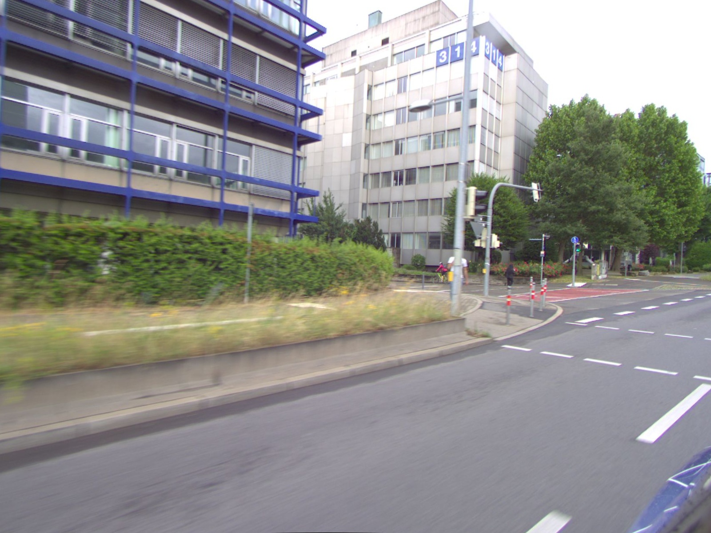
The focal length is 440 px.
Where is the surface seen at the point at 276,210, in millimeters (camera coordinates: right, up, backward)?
(-3465, 2367, -19123)

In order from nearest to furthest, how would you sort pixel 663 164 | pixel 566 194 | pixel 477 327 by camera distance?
pixel 477 327 → pixel 566 194 → pixel 663 164

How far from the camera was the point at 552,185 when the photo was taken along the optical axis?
4164cm

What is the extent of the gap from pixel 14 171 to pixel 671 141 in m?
50.2

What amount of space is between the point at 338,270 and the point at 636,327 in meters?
8.91

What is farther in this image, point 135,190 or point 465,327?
point 135,190

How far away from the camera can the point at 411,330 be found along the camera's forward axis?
7.61 m

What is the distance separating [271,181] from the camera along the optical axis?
62.0 ft

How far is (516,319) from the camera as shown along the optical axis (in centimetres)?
1143

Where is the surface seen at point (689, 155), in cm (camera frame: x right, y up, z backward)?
(3058, 982, -4241)

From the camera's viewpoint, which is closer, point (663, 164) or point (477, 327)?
point (477, 327)

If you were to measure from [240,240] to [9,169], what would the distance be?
292 inches

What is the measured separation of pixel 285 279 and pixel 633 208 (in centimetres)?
3515

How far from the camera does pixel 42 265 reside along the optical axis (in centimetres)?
910

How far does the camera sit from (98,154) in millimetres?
14640

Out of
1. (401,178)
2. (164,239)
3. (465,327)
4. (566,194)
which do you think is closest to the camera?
(465,327)

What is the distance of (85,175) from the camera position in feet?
46.6

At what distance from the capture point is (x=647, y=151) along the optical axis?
41.9 metres

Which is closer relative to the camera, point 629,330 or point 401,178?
point 629,330

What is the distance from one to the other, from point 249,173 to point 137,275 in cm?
950

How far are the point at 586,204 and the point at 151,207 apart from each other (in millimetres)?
32968

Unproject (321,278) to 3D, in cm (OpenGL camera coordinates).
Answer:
(-117, -41, -1511)

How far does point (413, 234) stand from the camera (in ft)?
155
